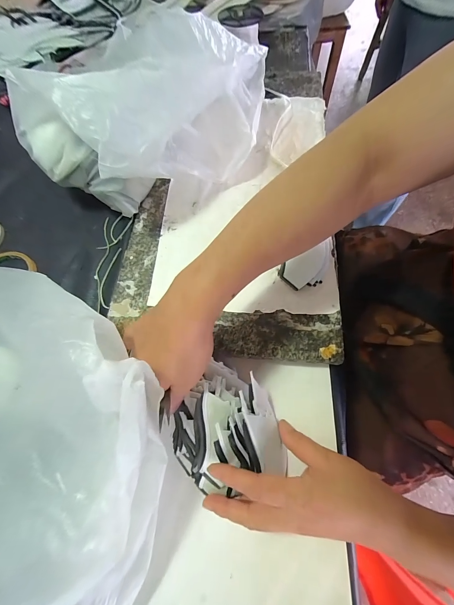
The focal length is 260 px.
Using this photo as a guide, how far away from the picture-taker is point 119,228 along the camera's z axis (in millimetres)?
430

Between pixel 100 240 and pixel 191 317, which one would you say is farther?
pixel 100 240

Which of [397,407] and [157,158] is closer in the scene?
[157,158]

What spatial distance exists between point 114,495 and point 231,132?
456 millimetres

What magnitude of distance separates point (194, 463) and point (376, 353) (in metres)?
0.308

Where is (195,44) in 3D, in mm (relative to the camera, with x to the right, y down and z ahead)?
(-41, -339, 352)

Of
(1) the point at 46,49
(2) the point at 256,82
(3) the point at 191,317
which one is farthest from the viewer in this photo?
(1) the point at 46,49

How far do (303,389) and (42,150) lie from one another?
0.480 m

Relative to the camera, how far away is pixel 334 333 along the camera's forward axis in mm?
314

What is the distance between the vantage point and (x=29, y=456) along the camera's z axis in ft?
0.802

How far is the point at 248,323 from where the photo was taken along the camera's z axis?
32.9cm

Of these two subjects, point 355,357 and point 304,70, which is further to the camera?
point 304,70

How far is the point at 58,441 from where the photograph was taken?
242mm

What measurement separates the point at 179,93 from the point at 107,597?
21.06 inches

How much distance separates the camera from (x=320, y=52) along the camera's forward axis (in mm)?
1206

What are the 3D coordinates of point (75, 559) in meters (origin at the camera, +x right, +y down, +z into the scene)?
(-0.120, 0.205, 0.208)

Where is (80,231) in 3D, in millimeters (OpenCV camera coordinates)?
(-236, -113, 431)

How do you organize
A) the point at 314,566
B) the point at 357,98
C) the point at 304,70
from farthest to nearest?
the point at 357,98 > the point at 304,70 > the point at 314,566

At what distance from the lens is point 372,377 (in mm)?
426

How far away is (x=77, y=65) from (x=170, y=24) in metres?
0.394

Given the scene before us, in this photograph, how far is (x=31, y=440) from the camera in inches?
9.71

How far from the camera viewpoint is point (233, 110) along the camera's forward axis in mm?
377

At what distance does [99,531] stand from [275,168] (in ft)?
1.646
